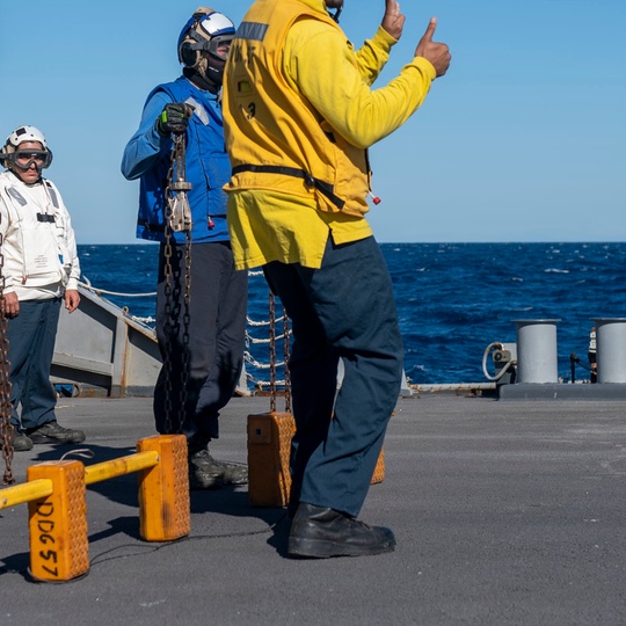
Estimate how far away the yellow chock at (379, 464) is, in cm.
669.5
